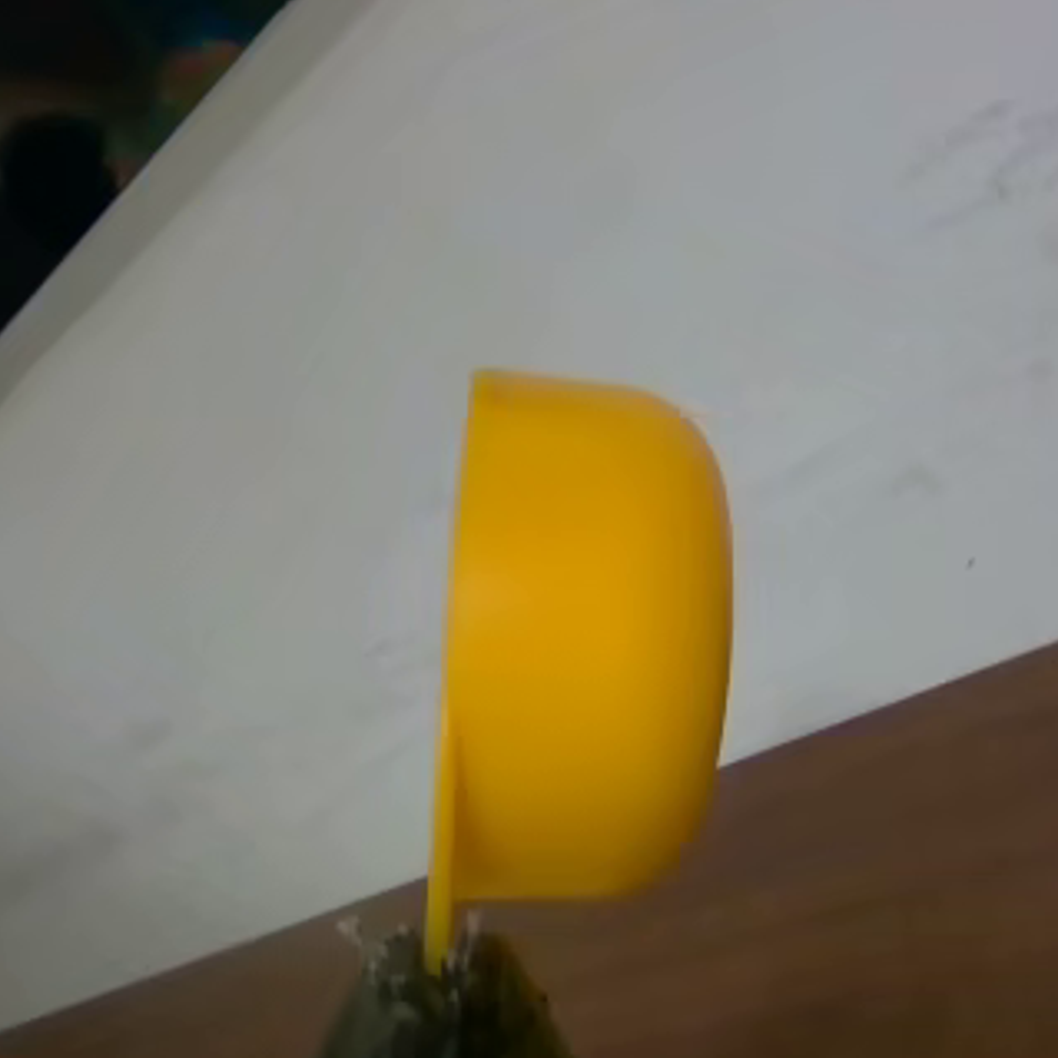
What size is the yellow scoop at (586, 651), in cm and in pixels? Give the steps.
Real size ≈ 5.0 cm
Endpoints: (569, 896), (606, 387)
Apparent size = √((606 − 569)² + (896 − 387)²) = 510 px
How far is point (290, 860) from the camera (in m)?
0.694
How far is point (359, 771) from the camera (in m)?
0.627
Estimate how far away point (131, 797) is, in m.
0.707
